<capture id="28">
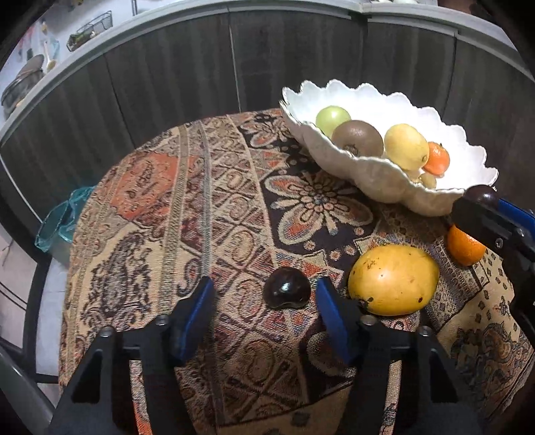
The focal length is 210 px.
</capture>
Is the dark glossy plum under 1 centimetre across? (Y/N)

N

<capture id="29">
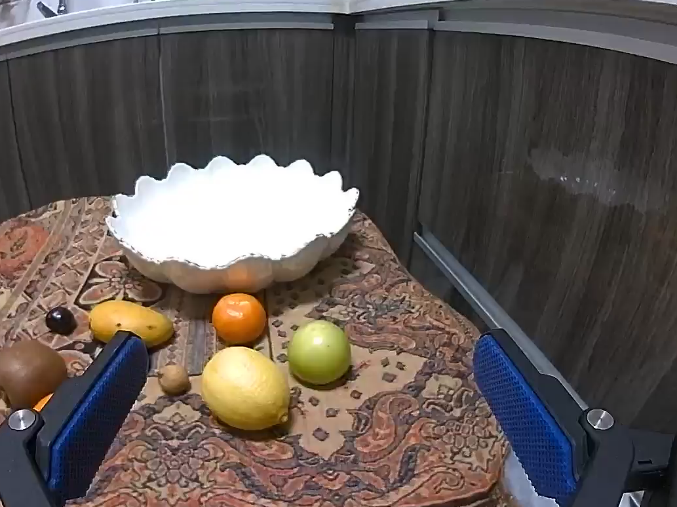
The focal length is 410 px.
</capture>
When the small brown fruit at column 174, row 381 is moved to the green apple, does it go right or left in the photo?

right

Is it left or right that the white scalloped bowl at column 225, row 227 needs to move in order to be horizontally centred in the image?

right

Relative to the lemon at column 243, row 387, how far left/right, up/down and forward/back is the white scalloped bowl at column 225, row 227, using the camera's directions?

left by 6.7 centimetres / up by 9.0 centimetres / forward by 27.9 centimetres

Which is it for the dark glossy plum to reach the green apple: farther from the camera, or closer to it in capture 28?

farther

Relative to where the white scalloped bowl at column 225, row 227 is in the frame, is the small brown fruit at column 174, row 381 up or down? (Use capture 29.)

down

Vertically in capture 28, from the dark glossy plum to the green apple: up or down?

up

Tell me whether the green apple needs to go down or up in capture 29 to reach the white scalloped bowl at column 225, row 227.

up

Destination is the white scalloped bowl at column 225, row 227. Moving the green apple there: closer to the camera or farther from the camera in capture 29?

farther

